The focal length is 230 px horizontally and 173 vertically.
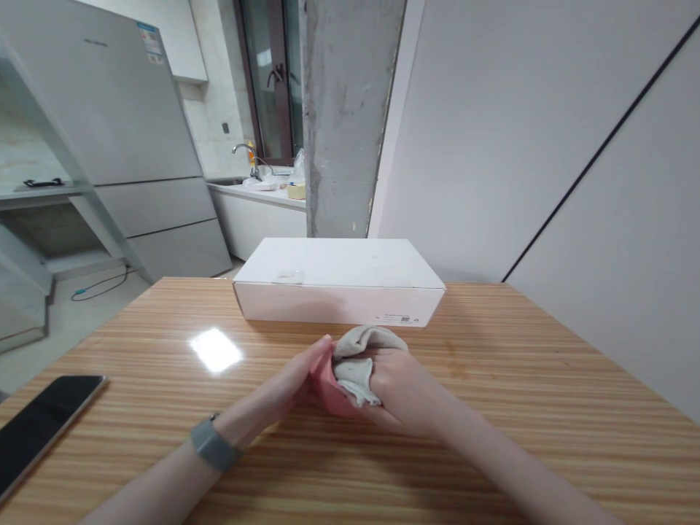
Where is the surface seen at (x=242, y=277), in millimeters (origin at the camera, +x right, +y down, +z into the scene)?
(-184, 36, 366)

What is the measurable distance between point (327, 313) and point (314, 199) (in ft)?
1.81

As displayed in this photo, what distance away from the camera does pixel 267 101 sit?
1.55 metres

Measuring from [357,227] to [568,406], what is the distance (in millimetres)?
607

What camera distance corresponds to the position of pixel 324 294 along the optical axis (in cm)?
37.3

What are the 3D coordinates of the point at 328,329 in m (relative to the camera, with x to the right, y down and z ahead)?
(-0.045, 0.173, 0.444)

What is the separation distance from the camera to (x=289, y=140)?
5.087 feet

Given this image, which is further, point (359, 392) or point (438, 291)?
point (438, 291)

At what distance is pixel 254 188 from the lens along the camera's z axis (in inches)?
46.07

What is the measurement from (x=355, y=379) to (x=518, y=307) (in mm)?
460

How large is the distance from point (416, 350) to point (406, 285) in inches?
5.86

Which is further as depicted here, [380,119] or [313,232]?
[313,232]

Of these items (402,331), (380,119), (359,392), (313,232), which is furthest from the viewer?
(313,232)

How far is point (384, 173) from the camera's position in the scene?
25.76 inches

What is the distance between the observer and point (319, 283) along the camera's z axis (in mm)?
366

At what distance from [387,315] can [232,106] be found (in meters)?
2.29

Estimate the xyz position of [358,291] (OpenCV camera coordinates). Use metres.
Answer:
(0.011, 0.061, 0.370)

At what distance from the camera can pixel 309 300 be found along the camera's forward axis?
384 mm

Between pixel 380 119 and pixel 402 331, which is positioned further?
pixel 380 119

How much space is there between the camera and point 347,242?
529mm

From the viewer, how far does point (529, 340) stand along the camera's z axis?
18.07 inches

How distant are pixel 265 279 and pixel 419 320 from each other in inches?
11.46

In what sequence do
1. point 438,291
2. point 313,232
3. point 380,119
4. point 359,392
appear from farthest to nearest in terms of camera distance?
1. point 313,232
2. point 380,119
3. point 438,291
4. point 359,392
